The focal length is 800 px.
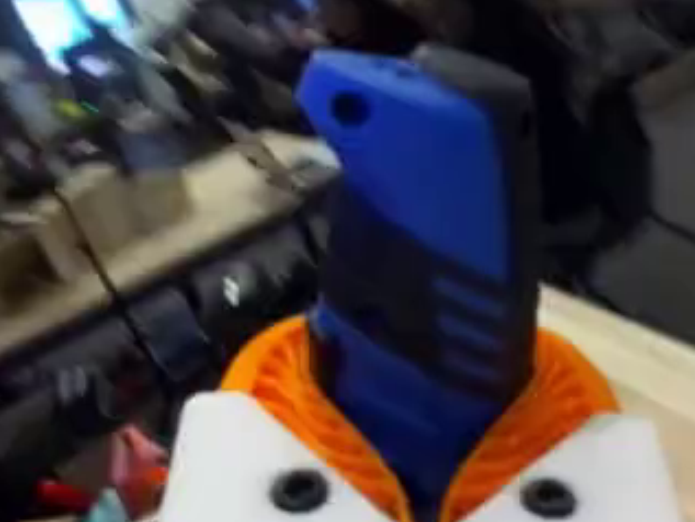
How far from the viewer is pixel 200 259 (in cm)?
220.9

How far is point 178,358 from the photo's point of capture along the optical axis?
268.6 centimetres

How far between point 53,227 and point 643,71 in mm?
3679

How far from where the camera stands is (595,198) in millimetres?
2206

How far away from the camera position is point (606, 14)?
494.6 centimetres

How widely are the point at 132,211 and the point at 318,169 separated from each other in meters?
0.563

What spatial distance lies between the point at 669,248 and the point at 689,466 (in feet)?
8.469

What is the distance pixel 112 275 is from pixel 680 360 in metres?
1.695

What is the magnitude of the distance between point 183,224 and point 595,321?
5.503 ft

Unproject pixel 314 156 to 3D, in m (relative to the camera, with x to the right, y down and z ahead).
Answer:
(-0.100, -0.327, 2.532)

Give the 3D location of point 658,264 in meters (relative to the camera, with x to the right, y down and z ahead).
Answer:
(1.203, 0.013, 3.019)

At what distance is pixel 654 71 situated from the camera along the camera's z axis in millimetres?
4689

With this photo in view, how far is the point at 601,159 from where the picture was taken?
7.257 feet

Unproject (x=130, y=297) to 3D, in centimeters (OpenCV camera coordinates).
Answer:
(-56.3, 9.5, 214.2)

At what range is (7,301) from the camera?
2183 millimetres

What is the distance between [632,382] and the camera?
845mm

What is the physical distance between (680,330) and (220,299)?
153.1 centimetres

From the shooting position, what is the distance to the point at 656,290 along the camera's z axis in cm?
286.4
